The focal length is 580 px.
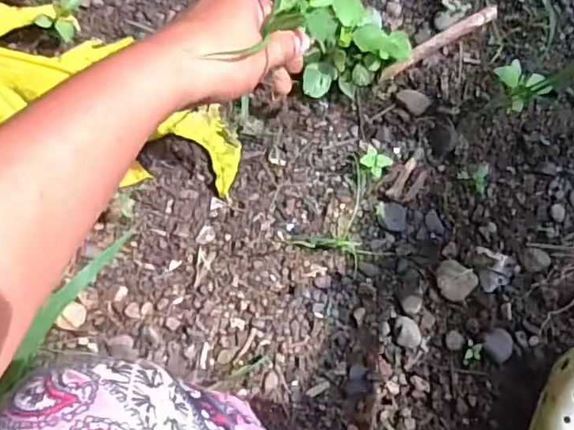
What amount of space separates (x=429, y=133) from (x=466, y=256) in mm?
138

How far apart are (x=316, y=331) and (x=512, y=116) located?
1.042 feet

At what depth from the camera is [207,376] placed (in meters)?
0.58

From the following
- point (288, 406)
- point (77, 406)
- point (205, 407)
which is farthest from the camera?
point (288, 406)

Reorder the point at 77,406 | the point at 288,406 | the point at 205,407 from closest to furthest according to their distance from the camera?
the point at 77,406 → the point at 205,407 → the point at 288,406

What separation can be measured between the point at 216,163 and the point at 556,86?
381 millimetres

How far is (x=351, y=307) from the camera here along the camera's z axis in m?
0.59

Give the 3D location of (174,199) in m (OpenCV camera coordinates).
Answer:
(-0.112, -0.016, 0.600)

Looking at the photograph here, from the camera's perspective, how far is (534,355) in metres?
0.57

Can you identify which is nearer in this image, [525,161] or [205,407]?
[205,407]

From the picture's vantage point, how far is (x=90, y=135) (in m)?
0.27

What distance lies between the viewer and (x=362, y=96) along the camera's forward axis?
61.4cm

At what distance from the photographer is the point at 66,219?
0.27m

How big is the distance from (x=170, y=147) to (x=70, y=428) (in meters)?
0.38

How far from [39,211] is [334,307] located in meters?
0.39

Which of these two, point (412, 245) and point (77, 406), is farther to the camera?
point (412, 245)

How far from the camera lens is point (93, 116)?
0.894 ft

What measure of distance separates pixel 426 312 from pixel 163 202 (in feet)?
0.96

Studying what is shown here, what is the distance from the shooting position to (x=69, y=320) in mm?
569

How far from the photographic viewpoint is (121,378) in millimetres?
284

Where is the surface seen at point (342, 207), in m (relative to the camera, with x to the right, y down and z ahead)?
(0.059, -0.007, 0.605)

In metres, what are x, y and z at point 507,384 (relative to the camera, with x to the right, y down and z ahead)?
(0.224, 0.173, 0.570)
